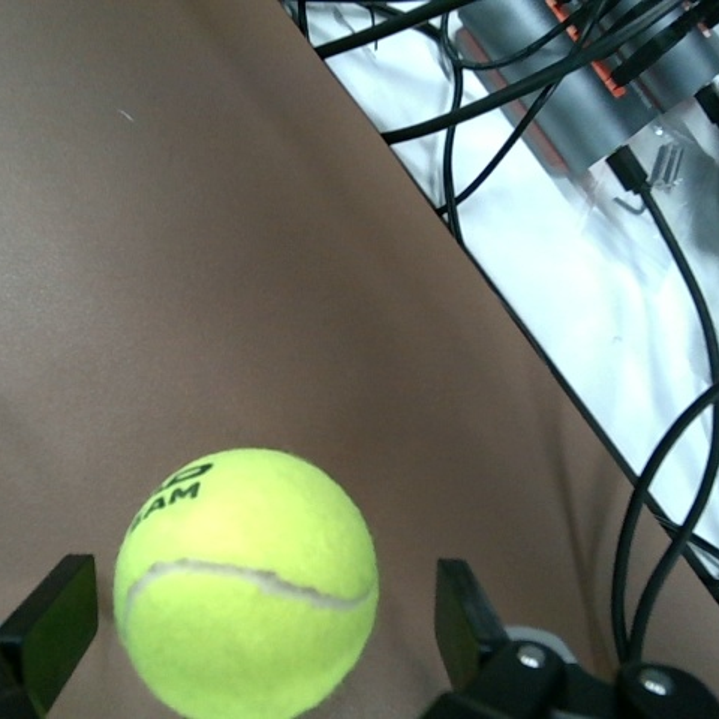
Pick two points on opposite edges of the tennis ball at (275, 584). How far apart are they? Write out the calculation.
Physical size ≈ 5.8 cm
Edges: (114, 584), (376, 584)
Size in the image = 376 − 114 = 262 px
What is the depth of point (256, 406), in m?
0.190
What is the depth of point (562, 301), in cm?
25.0
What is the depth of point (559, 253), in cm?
25.8
